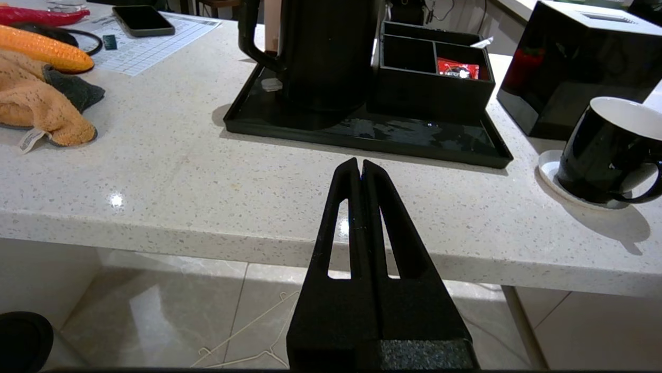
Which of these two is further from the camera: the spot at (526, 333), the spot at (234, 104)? The spot at (526, 333).
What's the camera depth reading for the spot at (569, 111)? 0.476 metres.
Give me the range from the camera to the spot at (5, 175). 0.321 metres.
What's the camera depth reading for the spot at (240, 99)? 0.451 metres.
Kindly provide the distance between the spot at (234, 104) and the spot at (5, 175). 0.233 metres.
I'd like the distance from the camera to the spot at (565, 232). 0.354 metres.
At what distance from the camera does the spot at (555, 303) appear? 1.060 metres.
